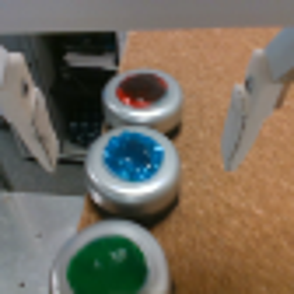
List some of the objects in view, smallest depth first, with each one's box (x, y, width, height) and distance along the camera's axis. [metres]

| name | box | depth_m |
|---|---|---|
| green push button | [66, 234, 81, 60] | 0.204 |
| blue push button | [102, 130, 62, 52] | 0.254 |
| red push button | [116, 74, 52, 34] | 0.306 |

